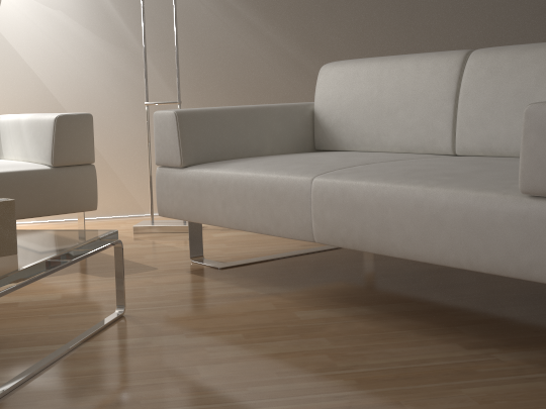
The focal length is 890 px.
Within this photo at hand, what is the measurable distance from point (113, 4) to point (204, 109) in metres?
1.64

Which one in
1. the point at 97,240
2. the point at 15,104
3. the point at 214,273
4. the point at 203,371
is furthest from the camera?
the point at 15,104

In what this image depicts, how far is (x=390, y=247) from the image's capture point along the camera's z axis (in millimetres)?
2331

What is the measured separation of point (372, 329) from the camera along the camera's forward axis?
2376 mm

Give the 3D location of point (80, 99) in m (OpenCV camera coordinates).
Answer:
(-1.01, -0.55, 4.56)

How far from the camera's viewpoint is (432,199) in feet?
7.21

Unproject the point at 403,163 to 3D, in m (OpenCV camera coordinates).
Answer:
(0.38, -0.12, 2.63)

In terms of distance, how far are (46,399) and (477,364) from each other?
95 cm

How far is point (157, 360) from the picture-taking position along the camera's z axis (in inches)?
84.7

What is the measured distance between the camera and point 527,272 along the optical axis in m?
2.01

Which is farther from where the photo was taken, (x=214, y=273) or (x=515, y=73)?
(x=214, y=273)

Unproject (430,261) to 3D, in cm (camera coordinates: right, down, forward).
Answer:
(38, 13, 224)

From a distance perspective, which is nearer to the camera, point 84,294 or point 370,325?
point 370,325

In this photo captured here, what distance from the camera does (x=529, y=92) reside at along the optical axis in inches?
106

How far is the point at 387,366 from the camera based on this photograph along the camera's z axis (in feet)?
6.80

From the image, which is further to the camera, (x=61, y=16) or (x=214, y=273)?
(x=61, y=16)

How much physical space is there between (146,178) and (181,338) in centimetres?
244

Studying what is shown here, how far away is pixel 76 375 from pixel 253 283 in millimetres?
1008

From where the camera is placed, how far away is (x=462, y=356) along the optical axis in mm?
2128

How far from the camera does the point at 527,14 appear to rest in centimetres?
507

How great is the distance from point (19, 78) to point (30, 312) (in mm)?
2151

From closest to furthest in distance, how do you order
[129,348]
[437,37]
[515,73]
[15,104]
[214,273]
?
1. [129,348]
2. [515,73]
3. [214,273]
4. [15,104]
5. [437,37]

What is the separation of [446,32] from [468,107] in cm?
223
